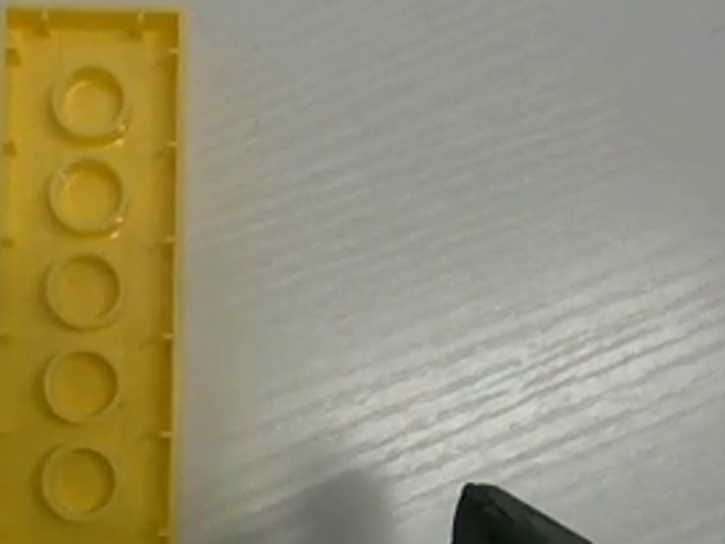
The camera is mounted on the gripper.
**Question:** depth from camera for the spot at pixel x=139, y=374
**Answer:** It's roughly 6.7 in from the lens.

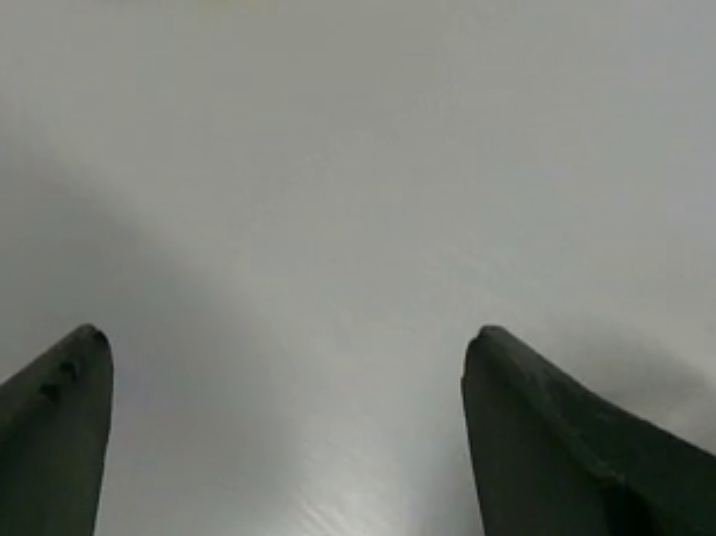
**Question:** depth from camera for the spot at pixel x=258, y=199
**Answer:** It's roughly 14.0 in from the lens.

